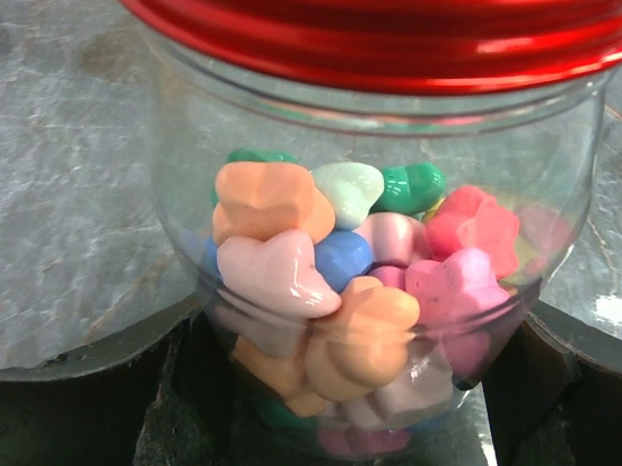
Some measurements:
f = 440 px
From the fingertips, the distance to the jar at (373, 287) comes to 3 in.
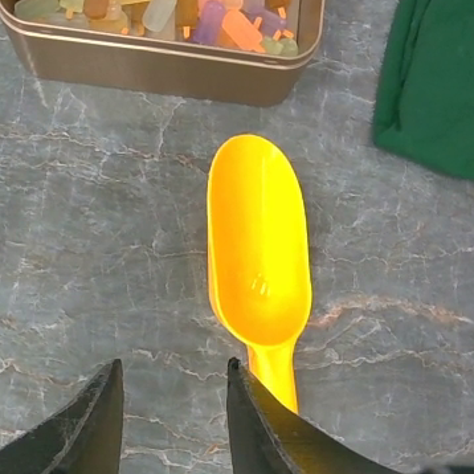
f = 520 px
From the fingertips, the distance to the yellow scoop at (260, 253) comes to 7 in.
